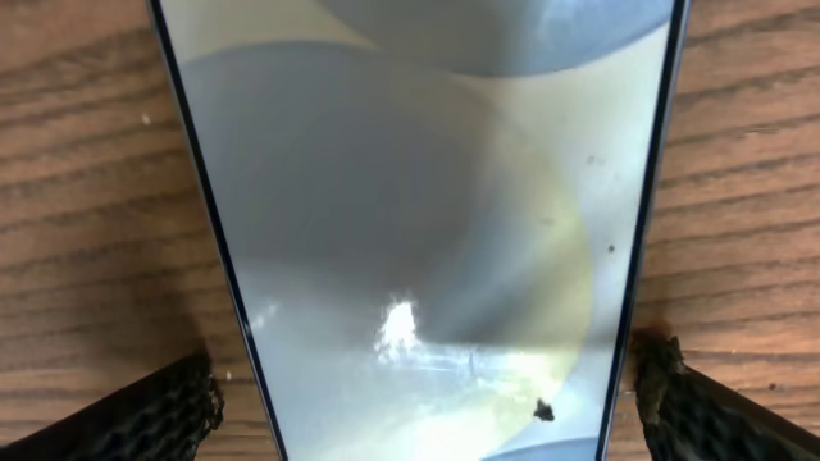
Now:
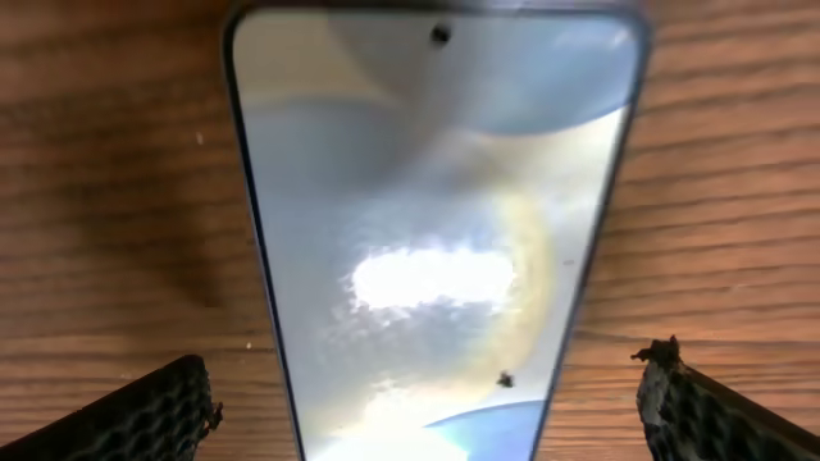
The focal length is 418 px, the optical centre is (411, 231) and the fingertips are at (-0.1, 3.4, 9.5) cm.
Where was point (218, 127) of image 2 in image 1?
[164, 100]
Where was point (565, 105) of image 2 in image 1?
[589, 28]
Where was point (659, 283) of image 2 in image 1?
[737, 278]
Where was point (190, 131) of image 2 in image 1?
[134, 109]
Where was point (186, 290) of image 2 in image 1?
[147, 308]
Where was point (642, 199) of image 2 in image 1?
[705, 164]
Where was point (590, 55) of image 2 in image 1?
out of view
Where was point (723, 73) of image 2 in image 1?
out of view
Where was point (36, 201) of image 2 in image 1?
out of view
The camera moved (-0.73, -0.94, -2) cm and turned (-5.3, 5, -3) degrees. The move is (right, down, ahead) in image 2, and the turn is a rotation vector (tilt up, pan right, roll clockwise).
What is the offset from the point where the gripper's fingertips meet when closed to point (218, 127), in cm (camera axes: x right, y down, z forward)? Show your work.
In image 1: (164, 100)
Lens distortion: small
Without the rotation = (164, 100) rotated by (5.3, -5, 3) degrees = (111, 32)
Disparity in x = 111 - 218 = -107 px
Pixels from centre = 111 - 411 = -300 px
Depth = (focal length * move right - pixels from centre * move ahead) / disparity = (418 * (-0.73) - (-300) * (-2)) / (-107) = (-305.14 - 600) / (-107) = -905.14 / (-107) = 8.5 cm
Right of the camera = (x - centre x) * depth / focal length = (218 - 411) * 8.5 / 418 = -3.9 cm
Down from the camera = (y - centre y) * depth / focal length = (127 - 231) * 8.5 / 418 = -2.1 cm
Offset = (right, down, depth) - fingertips = (-3.9, -2.1, 8.5) - (-0.1, 3.4, 9.5) = (-3.8, -5.5, -1.0) cm
If I closed now, would that point be between the fingertips? no
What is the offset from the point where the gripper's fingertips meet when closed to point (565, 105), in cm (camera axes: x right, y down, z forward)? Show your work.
In image 1: (589, 28)
Lens distortion: small
Without the rotation = (589, 28) rotated by (5.3, -5, 3) degrees = (566, -5)
Disparity in y = -5 - 105 = -110 px
Pixels from centre = -5 - 231 = -236 px
Depth = (focal length * move down - pixels from centre * move ahead) / disparity = (418 * (-0.94) - (-236) * (-2)) / (-110) = (-392.92 - 472) / (-110) = -864.92 / (-110) = 7.9 cm
Right of the camera = (x - centre x) * depth / focal length = (565 - 411) * 7.9 / 418 = 2.9 cm
Down from the camera = (y - centre y) * depth / focal length = (105 - 231) * 7.9 / 418 = -2.4 cm
Offset = (right, down, depth) - fingertips = (2.9, -2.4, 7.9) - (-0.1, 3.4, 9.5) = (3.0, -5.8, -1.6) cm
If I closed now, would that point be between the fingertips? no
